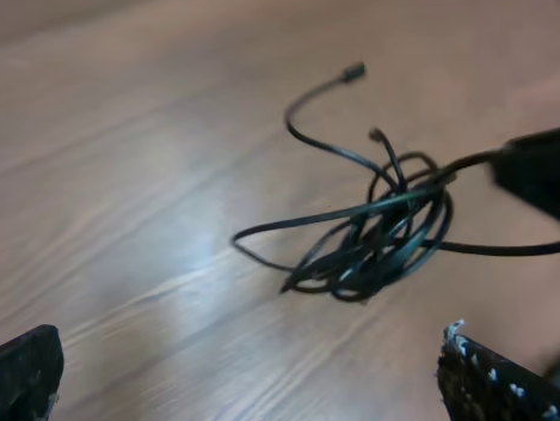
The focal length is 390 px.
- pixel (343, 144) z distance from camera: 57.8 cm.
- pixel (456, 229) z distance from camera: 59.5 cm.
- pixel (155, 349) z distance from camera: 44.8 cm.
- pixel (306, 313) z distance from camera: 50.6 cm.
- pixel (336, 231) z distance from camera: 54.3 cm.
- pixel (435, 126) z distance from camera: 63.0 cm.
